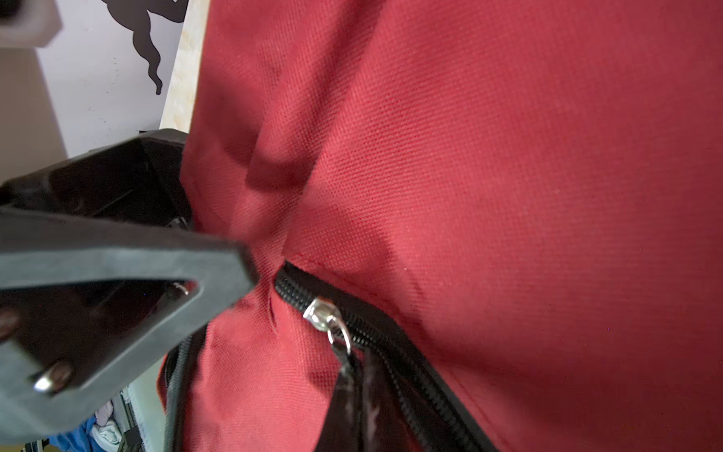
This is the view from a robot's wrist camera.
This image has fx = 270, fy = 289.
Need the farther of point (484, 209) and point (318, 360) from the camera.

Point (318, 360)

Along the viewing direction, how far away is point (52, 228)?

Approximately 73 mm

Measure point (79, 233) to point (318, 360), straight line.

Approximately 87 mm

